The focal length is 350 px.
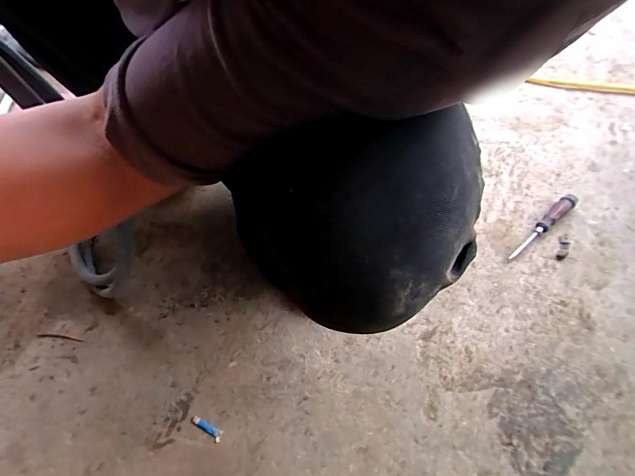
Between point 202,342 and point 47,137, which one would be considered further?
point 202,342

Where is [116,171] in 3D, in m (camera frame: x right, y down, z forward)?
(-0.131, -0.043, 0.230)

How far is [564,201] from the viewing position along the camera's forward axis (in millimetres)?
613

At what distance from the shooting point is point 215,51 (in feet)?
0.54

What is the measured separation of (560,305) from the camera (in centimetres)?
52.6

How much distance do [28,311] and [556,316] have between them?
2.703 feet

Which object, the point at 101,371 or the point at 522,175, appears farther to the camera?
the point at 522,175

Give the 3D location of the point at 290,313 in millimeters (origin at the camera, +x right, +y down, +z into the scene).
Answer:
(-41, 117, 545)

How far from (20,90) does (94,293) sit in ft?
1.21

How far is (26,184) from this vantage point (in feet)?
0.67

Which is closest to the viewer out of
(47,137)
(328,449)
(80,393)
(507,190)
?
(47,137)

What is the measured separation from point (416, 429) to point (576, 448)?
181 millimetres

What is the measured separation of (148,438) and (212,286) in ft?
0.73

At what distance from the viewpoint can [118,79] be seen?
0.659 feet

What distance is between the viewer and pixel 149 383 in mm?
496

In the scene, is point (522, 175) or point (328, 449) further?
point (522, 175)

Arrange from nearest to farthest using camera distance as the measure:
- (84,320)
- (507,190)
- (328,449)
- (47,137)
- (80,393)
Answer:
(47,137) → (328,449) → (80,393) → (84,320) → (507,190)

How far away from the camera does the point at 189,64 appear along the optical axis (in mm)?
174

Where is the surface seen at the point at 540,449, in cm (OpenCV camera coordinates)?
(26.1, 24.7, 41.2)

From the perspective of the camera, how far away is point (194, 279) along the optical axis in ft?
1.93

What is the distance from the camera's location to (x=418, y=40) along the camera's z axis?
13.3 cm

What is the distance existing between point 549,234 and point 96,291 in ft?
2.45

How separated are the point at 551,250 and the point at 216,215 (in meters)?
0.59
